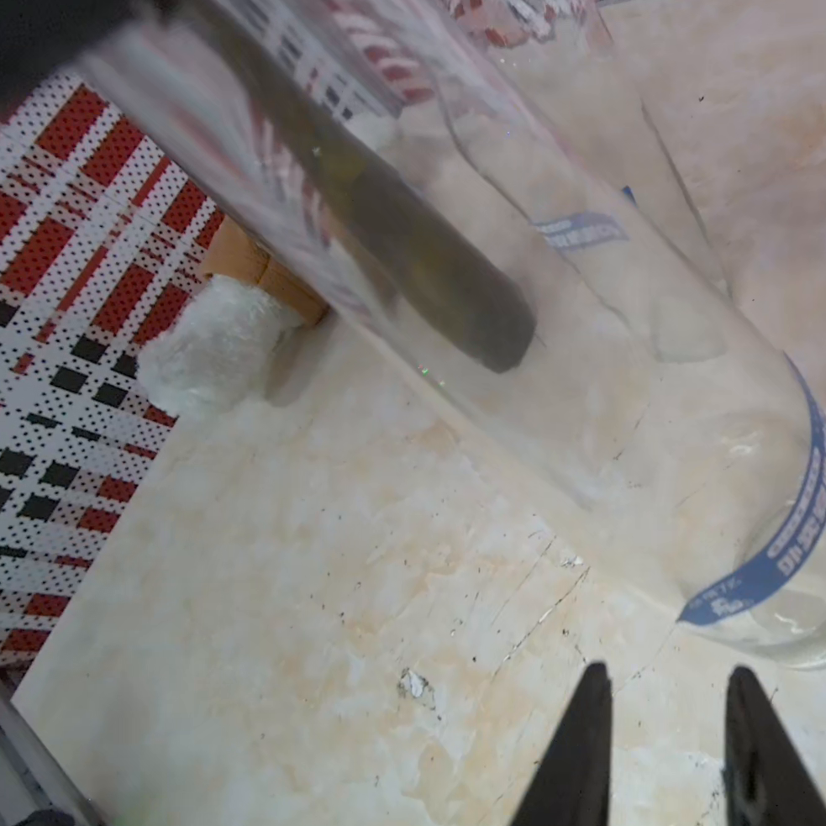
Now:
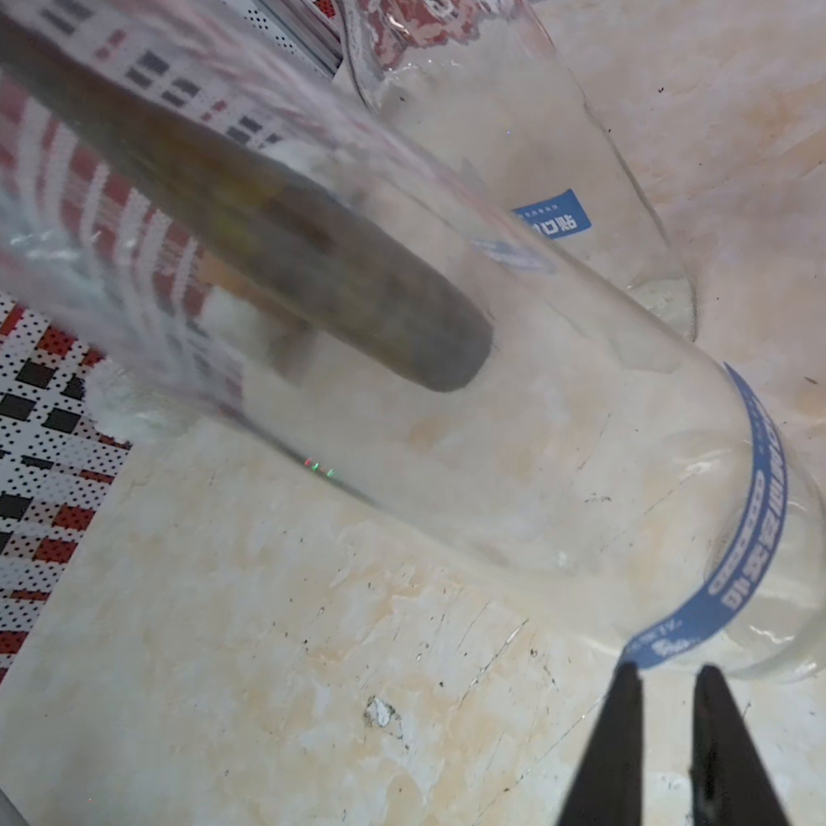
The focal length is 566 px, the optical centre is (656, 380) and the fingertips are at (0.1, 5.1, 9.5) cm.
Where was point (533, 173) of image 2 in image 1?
[596, 169]
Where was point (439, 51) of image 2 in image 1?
[519, 50]
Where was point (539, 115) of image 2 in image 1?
[602, 115]
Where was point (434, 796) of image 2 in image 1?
[465, 765]
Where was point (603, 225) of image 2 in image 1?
[655, 223]
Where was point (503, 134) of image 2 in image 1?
[571, 131]
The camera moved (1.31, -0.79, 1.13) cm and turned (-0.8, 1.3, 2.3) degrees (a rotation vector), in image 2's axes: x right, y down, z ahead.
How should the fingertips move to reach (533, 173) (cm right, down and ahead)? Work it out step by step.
Same point in image 1: (596, 169)
Lens distortion: small
Without the rotation = (596, 169) rotated by (0.8, -1.3, -2.3) degrees = (574, 162)
Disparity in x = 574 − 533 = 41 px
Pixels from centre = 574 − 656 = -82 px
Depth = (focal length × move right − pixels from centre × move ahead) ÷ disparity = (566 × 1.31 − (-82) × 1.13) ÷ 41 = (741.46 − (-92.66)) ÷ 41 = 834.12 ÷ 41 = 20.3 cm
Right of the camera ≈ -4.4 cm
Down from the camera ≈ -6.9 cm
From the fingertips = (right, down, depth) − fingertips = (-4.4, -6.9, 20.3) − (0.1, 5.1, 9.5) = (-4.5, -12.0, 10.8) cm
Would closing now pinch that exact spot? no
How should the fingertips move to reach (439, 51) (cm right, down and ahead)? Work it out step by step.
Same point in image 1: (519, 50)
Lens distortion: small
Without the rotation = (519, 50) rotated by (0.8, -1.3, -2.3) degrees = (491, 43)
Disparity in x = 491 − 439 = 52 px
Pixels from centre = 491 − 656 = -165 px
Depth = (focal length × move right − pixels from centre × move ahead) ÷ disparity = (566 × 1.31 − (-165) × 1.13) ÷ 52 = (741.46 − (-186.45)) ÷ 52 = 927.91 ÷ 52 = 17.8 cm
Right of the camera ≈ -6.8 cm
Down from the camera ≈ -9.7 cm
From the fingertips = (right, down, depth) − fingertips = (-6.8, -9.7, 17.8) − (0.1, 5.1, 9.5) = (-6.9, -14.8, 8.3) cm
Would closing now pinch that exact spot? no
